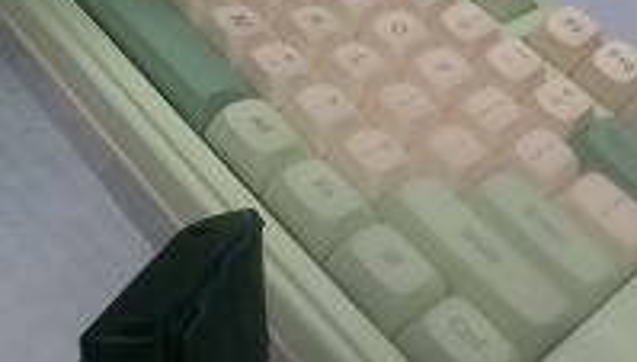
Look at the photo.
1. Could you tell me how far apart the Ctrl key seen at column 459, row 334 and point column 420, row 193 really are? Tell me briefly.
Looks like 3.7 cm.
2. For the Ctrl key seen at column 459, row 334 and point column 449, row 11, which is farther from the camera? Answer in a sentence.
Point column 449, row 11, it's more distant.
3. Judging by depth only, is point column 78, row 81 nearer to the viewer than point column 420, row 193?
No.
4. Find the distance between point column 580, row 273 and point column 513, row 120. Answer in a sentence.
My estimate is 5.0 cm.
